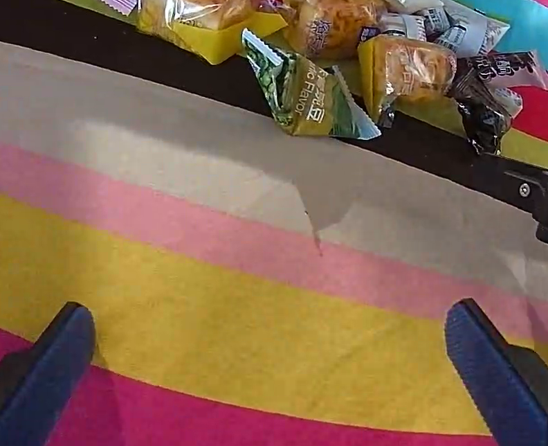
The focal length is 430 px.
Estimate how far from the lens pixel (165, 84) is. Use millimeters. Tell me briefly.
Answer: Measured from the camera, pixel (165, 84) is 188 millimeters away.
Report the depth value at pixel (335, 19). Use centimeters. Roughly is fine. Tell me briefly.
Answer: Pixel (335, 19) sits 21 centimeters from the camera.
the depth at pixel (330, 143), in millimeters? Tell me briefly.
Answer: In camera coordinates, pixel (330, 143) has a depth of 198 millimeters.
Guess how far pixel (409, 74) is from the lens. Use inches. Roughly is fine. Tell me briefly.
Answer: Seen from the camera, pixel (409, 74) lies at a depth of 8 inches.
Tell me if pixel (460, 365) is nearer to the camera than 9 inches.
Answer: yep
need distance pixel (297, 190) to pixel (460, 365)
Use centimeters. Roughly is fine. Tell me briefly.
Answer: The direct distance between pixel (297, 190) and pixel (460, 365) works out to 10 centimeters.
